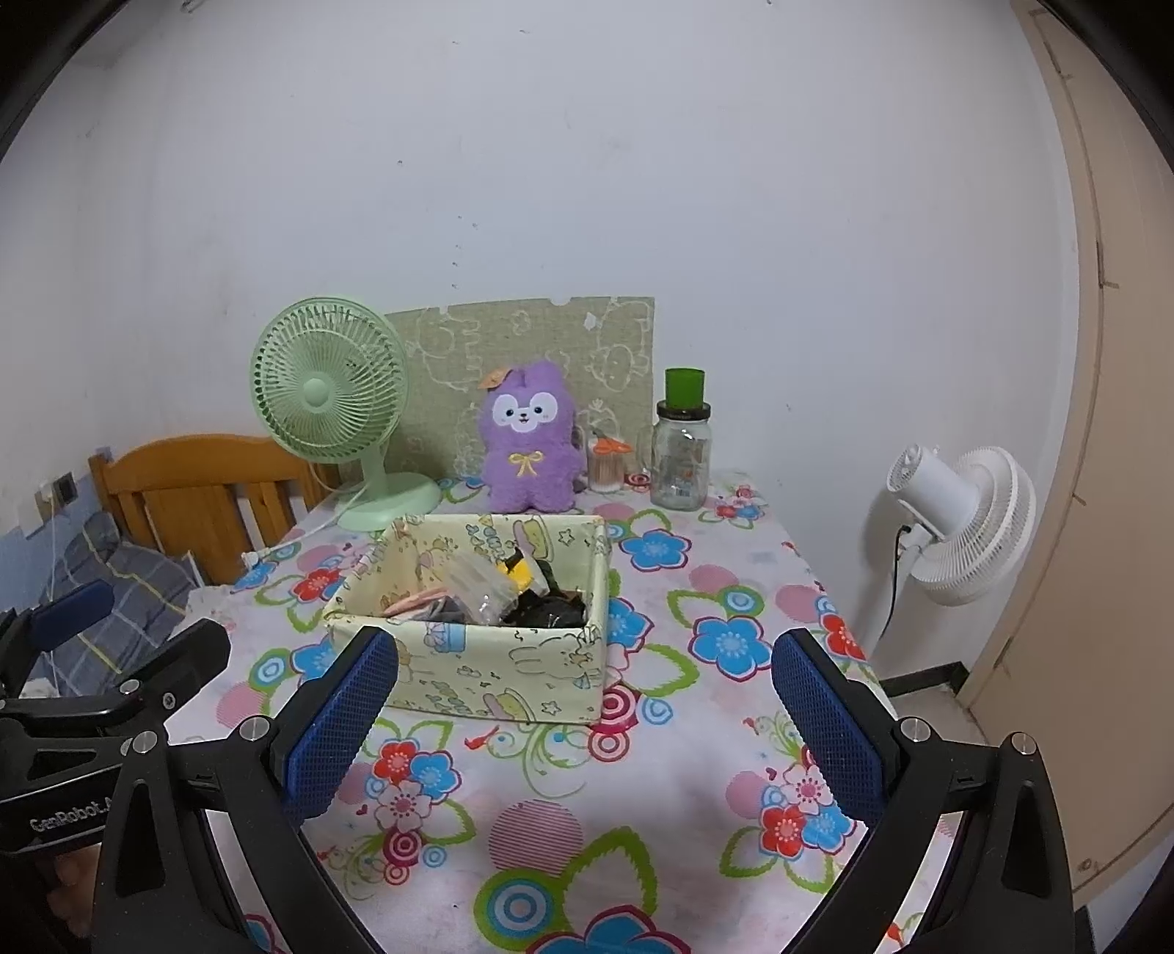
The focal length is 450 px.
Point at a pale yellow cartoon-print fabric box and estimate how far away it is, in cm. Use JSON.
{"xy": [511, 674], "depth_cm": 27.9}
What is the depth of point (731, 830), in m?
0.218
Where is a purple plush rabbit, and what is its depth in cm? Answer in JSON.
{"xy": [527, 415], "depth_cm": 60.9}
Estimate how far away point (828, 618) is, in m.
0.394
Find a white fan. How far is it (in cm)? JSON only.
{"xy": [972, 511], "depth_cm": 52.5}
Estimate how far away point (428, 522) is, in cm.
40.4
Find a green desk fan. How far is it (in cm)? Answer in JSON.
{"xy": [328, 362], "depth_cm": 45.0}
